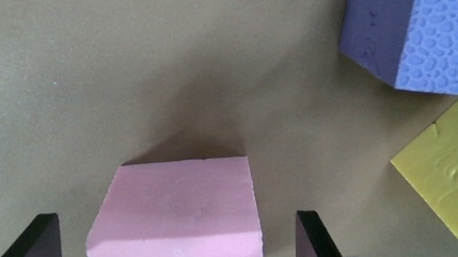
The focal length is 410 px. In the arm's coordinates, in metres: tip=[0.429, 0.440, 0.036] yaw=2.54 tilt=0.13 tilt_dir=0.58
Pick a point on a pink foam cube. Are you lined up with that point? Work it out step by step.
Pink foam cube: at (178, 245)
Where the gripper would land: (178, 220)
Offset right in the picture ≈ 0.003 m
Offset up in the picture ≈ 0.004 m
Picture right, in the arm's axes = (cos(yaw), sin(yaw)) = (cos(2.54), sin(2.54)) = (-0.824, 0.566)
Picture up, in the arm's axes = (-sin(yaw), cos(yaw)) = (-0.566, -0.824)
Move = offset right × picture right + offset up × picture up = 0.003 × (-0.824, 0.566) + 0.004 × (-0.566, -0.824) = (-0.005, -0.002) m
Goal = tip + move = (0.429, 0.440) + (-0.005, -0.002) = (0.424, 0.438) m
Distance to move = √((-0.005)² + (-0.002)²) = 0.005 m
Lined up (within 0.02 m)? 0.005 < 0.02, so yes
